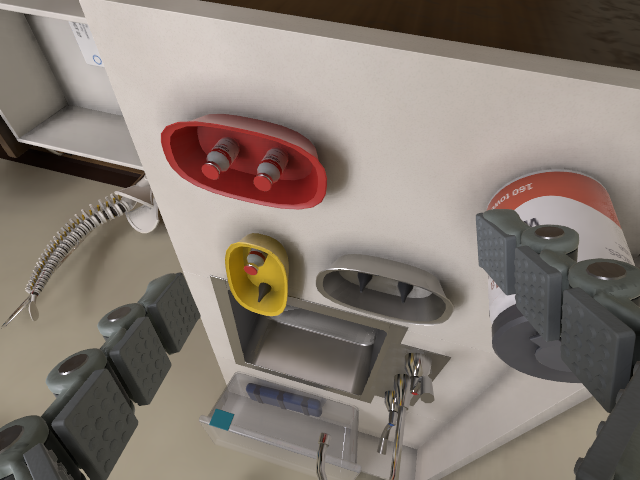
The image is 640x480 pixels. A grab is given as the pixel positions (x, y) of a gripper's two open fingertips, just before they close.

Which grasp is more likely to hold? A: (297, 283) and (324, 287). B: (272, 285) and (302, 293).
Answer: B

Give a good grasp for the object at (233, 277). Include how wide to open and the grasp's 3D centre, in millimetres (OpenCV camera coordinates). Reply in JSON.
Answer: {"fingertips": [[221, 261], [254, 268]], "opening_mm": 59, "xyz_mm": [-135, 41, 612]}

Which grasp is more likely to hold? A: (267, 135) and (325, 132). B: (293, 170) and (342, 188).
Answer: B

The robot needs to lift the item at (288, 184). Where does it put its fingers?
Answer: [[240, 92], [246, 139]]

